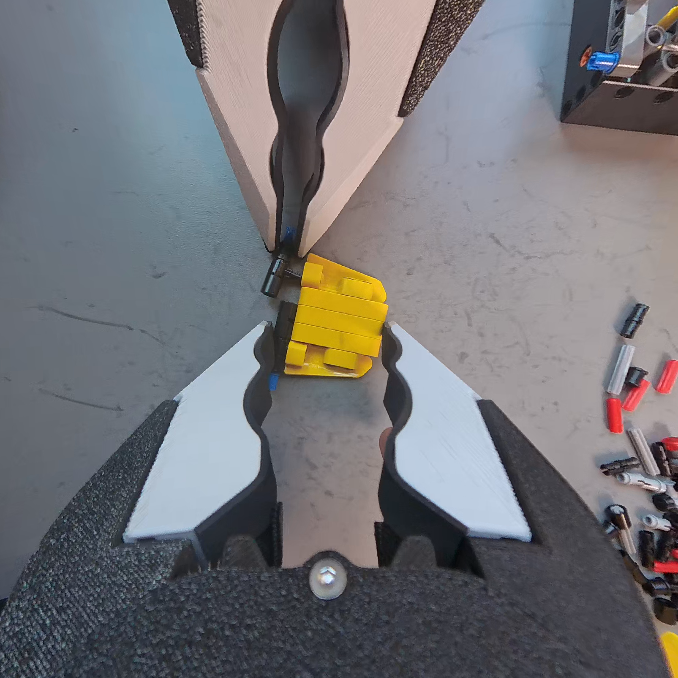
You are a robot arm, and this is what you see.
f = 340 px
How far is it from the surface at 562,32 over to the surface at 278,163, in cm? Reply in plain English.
Roughly 14.9 cm.
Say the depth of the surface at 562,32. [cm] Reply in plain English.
Roughly 16.6 cm.
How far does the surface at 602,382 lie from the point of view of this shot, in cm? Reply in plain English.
About 16.2 cm.
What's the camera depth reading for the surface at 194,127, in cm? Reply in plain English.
Around 15.7 cm.
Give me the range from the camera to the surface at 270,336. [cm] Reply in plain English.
Looks like 13.3 cm.
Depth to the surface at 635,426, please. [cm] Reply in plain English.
It's about 16.2 cm away.
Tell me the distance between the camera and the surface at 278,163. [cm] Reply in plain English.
Roughly 12.9 cm from the viewpoint.
